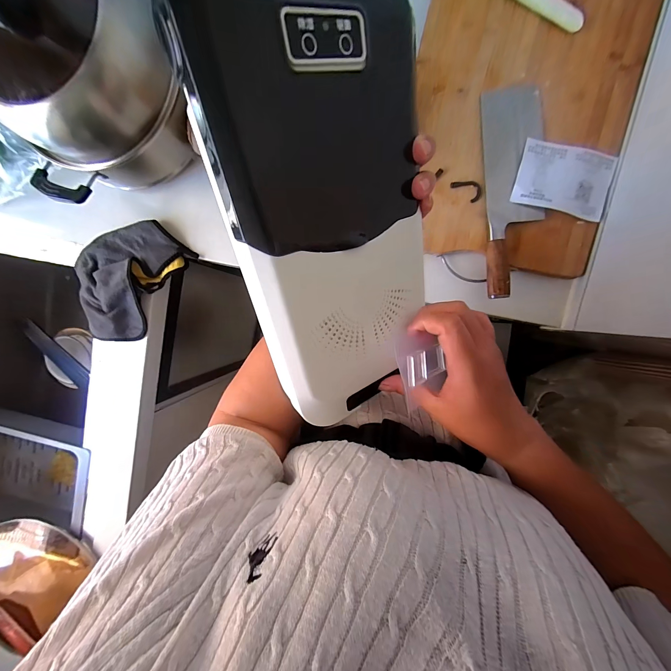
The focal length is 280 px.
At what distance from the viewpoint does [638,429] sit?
0.838 m

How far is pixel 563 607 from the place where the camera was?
0.476 feet

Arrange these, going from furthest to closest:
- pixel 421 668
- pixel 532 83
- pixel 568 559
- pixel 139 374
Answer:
pixel 139 374 > pixel 532 83 > pixel 568 559 > pixel 421 668

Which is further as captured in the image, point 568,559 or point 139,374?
point 139,374

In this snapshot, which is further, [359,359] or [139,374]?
[139,374]

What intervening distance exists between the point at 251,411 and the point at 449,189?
1.465 ft

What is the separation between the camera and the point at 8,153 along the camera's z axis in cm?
49.0

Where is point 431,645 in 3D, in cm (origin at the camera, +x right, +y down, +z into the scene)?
(4.4, 14.1, 12.9)

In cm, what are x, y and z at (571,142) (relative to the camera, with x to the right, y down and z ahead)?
(35.5, -29.1, 43.0)

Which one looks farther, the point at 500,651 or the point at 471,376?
the point at 471,376

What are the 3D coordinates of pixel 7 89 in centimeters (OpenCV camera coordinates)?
(-40.3, -30.2, 34.9)

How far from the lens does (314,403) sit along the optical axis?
0.755ft

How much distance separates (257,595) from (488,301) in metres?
0.519

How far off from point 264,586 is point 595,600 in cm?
17.7

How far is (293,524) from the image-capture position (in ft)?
0.545

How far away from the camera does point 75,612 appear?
143mm

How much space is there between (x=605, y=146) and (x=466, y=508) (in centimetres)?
56.9

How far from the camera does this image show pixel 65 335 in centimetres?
70.4

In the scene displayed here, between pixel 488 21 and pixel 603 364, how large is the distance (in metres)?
0.895

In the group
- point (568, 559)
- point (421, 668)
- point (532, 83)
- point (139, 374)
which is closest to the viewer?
point (421, 668)

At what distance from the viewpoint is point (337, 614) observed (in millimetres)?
129

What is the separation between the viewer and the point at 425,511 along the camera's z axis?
0.167 meters

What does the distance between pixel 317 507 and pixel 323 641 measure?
57 mm
